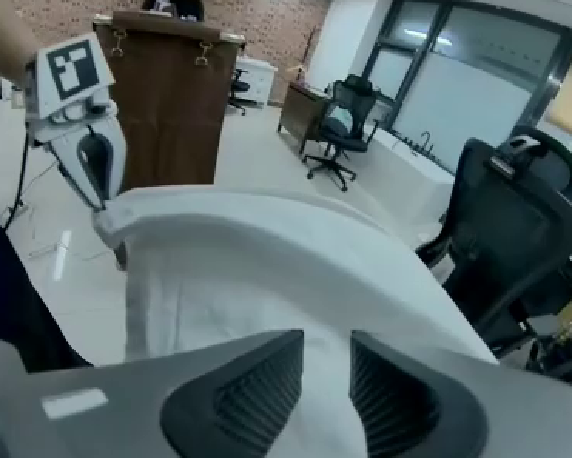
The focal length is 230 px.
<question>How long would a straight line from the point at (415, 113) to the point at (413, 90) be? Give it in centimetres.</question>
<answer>Around 35.1 cm.</answer>
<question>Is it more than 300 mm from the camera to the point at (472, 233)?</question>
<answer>Yep.</answer>
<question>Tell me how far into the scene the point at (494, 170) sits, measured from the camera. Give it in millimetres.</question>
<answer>Around 491 mm.</answer>
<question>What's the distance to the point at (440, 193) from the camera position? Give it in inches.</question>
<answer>Around 78.2 in.</answer>
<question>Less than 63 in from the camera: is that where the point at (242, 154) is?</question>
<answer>Nope.</answer>
